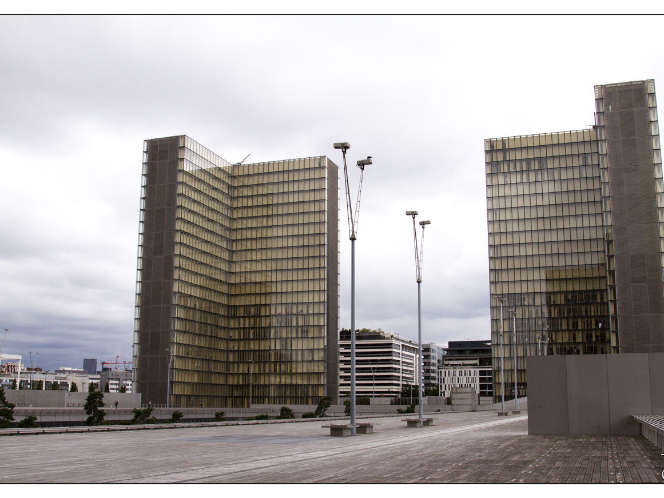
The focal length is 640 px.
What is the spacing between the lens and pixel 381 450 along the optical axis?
829 inches

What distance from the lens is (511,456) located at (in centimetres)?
1831

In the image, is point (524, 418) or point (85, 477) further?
point (524, 418)

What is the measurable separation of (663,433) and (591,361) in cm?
1159

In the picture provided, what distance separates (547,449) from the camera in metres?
20.2

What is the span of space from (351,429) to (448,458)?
13.1 metres

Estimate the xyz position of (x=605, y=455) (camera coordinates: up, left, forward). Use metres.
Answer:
(-5.73, -7.58, 17.85)

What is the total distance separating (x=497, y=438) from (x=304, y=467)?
43.8 ft

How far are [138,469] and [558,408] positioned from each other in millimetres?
18503

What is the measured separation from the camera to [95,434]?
31730 mm

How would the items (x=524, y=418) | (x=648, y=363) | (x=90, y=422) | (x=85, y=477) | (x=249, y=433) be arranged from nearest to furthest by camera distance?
(x=85, y=477)
(x=648, y=363)
(x=249, y=433)
(x=90, y=422)
(x=524, y=418)

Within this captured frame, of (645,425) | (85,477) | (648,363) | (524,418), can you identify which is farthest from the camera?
(524,418)

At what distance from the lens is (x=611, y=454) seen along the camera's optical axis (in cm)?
1812

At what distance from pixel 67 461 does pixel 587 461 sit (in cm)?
1381

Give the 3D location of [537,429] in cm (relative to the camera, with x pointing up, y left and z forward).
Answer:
(-765, -874, 2739)

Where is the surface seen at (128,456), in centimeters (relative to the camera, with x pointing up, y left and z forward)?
(-611, 599, 1895)

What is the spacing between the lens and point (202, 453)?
2050 centimetres

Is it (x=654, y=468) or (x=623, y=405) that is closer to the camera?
(x=654, y=468)

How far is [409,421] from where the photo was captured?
40266mm

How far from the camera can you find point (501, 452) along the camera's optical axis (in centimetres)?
1963

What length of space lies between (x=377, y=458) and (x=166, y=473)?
6166 mm

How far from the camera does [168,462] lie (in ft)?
57.2

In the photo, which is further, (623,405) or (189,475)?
(623,405)
